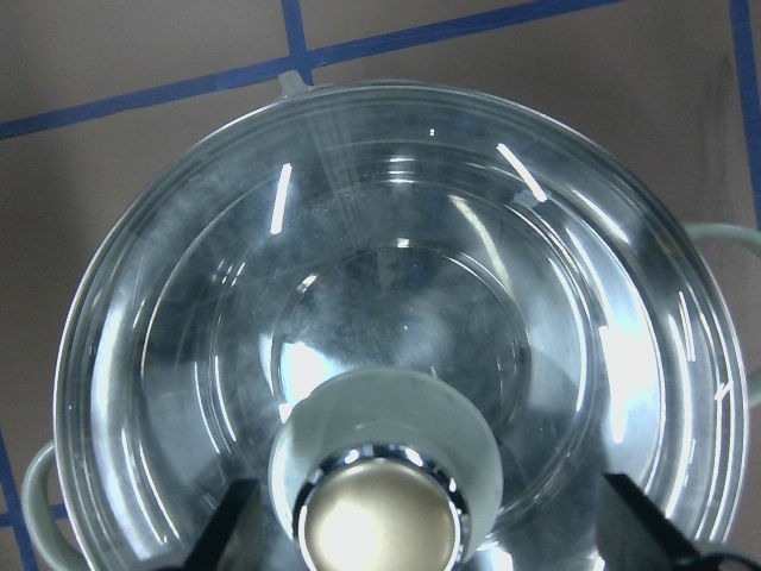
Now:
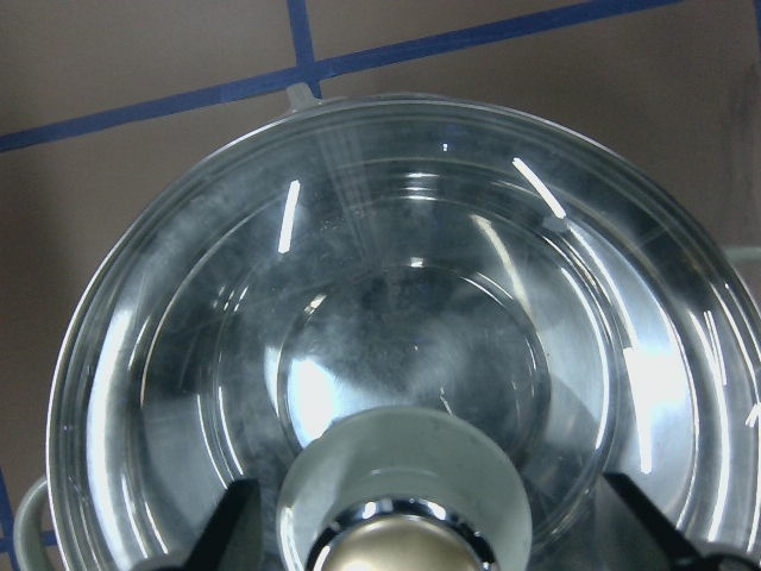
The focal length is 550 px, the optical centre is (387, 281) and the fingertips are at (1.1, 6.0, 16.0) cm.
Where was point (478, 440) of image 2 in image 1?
[453, 397]
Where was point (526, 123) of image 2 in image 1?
[500, 107]
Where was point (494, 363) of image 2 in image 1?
[477, 339]
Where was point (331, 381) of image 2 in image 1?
[323, 357]
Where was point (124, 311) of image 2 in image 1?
[125, 284]
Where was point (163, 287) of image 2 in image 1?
[163, 260]
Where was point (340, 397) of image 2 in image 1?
[331, 372]
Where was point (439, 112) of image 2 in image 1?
[420, 97]
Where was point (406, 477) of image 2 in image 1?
[387, 429]
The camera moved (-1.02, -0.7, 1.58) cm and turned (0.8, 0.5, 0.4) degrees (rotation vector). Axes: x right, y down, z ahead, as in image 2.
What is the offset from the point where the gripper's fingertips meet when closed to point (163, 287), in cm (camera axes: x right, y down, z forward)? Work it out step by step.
In image 1: (163, 260)
Lens distortion: small
Without the rotation = (163, 260) rotated by (-0.8, -0.5, -0.4) degrees = (157, 269)
Shift in y = 269 − 287 = -18 px
Pixels from centre = 269 − 281 = -12 px
Depth = (focal length × move down − pixels from centre × move ahead) ÷ shift = (550 × (-0.7) − (-12) × 1.58) ÷ (-18) = (-385 − (-18.96)) ÷ (-18) = -366.04 ÷ (-18) = 20.3 cm
Right of the camera = (x − centre x) × depth ÷ focal length = (163 − 387) × 20.3 ÷ 550 = -8.3 cm
Down from the camera = (y − centre y) × depth ÷ focal length = (287 − 281) × 20.3 ÷ 550 = 0.2 cm
From the fingertips = (right, down, depth) − fingertips = (-8.3, 0.2, 20.3) − (1.1, 6.0, 16.0) = (-9.4, -5.8, 4.3) cm
Is that point where the fingertips would close? no
